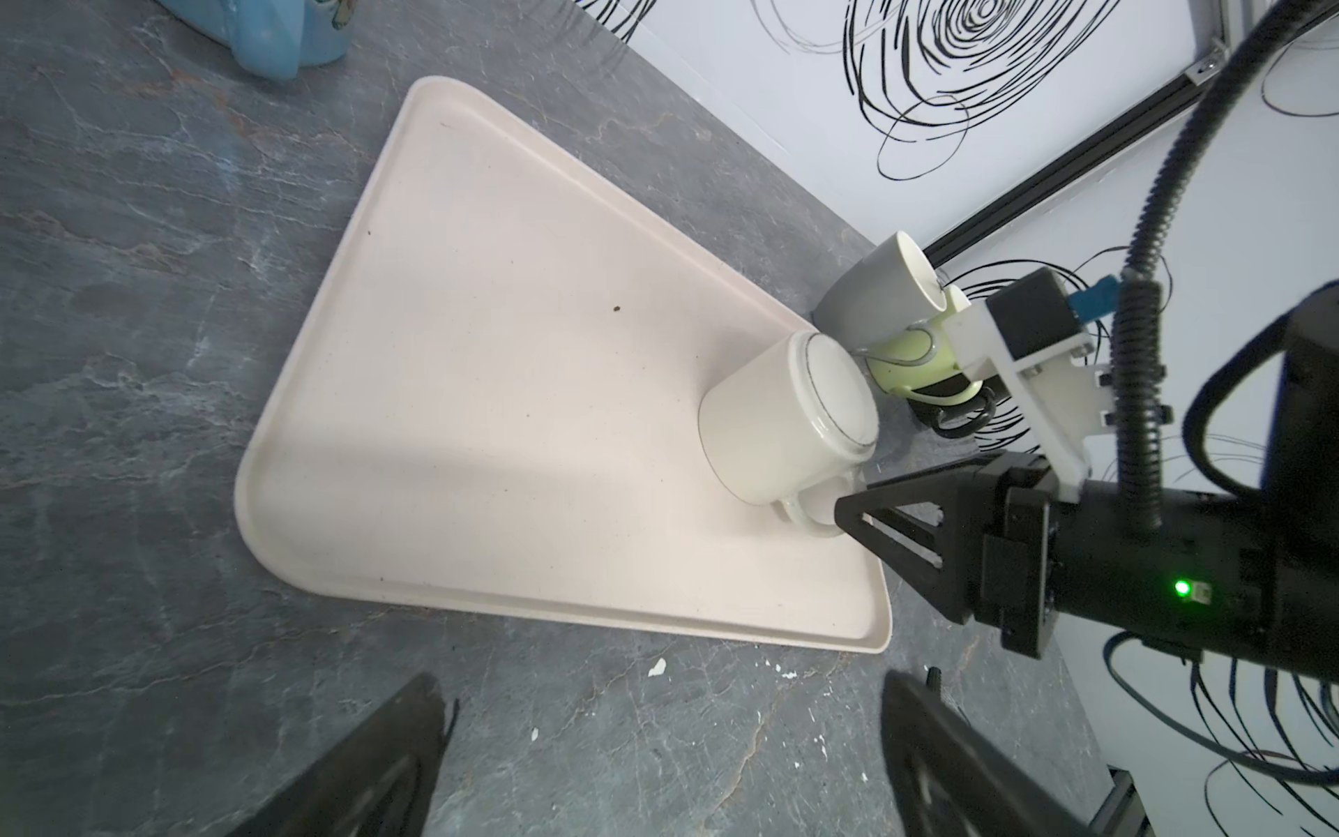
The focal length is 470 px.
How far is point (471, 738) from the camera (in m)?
0.168
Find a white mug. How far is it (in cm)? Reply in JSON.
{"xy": [788, 420], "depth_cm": 26.2}
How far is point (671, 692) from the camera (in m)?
0.225
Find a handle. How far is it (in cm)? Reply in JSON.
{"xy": [281, 30], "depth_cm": 16.8}
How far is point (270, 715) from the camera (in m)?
0.139
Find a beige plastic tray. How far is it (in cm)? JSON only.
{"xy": [476, 463], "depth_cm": 20.5}
